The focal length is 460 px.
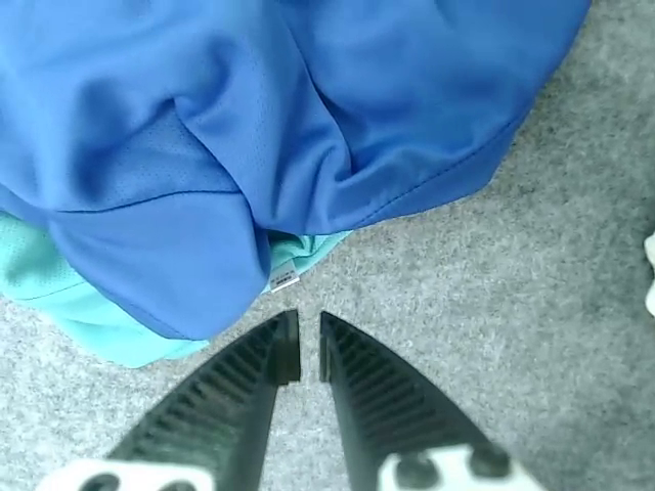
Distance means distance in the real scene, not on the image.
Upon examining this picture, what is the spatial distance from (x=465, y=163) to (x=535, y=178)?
43mm

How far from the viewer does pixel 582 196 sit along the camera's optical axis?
20.2cm

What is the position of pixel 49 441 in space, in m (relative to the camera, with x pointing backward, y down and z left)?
(-0.254, 0.107, 0.152)

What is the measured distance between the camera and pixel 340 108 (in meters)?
0.179

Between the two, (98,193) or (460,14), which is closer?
(98,193)

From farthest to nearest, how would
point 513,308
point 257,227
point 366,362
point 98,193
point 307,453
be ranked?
point 307,453, point 513,308, point 257,227, point 98,193, point 366,362

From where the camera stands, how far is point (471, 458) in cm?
7.6

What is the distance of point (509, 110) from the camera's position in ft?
0.569

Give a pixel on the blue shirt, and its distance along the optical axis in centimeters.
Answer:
(256, 123), 14.6 centimeters

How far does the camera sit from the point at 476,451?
0.078m

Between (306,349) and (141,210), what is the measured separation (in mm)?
112

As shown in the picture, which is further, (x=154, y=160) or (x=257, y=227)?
(x=257, y=227)

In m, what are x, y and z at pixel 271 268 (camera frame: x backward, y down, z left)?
(-0.203, 0.010, 0.024)

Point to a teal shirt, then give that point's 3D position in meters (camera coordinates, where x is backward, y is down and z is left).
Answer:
(61, 298), at (-0.183, 0.020, 0.104)

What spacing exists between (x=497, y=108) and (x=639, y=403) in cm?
16.3

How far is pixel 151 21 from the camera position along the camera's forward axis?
13.1 centimetres

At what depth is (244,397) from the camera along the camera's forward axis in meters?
0.096

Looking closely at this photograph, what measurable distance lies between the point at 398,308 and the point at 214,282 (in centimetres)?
9.1

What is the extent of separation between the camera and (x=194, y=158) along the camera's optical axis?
0.496 ft
